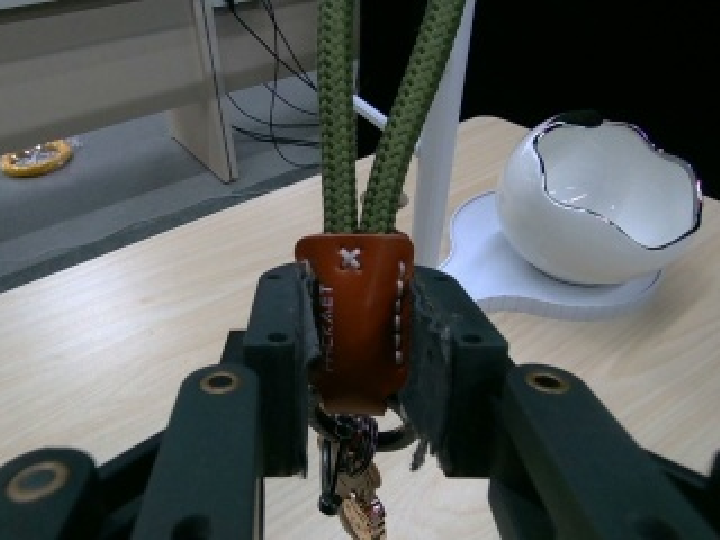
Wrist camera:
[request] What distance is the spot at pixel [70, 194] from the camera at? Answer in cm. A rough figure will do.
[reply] About 175 centimeters.
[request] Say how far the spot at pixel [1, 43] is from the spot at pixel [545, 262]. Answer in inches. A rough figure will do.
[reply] About 57 inches.
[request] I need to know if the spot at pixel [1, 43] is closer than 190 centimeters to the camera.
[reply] Yes.
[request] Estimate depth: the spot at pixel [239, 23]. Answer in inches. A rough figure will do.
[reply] About 61 inches.
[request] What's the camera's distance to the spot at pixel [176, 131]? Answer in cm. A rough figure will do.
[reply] About 203 centimeters.
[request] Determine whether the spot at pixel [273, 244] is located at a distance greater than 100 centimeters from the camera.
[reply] No.
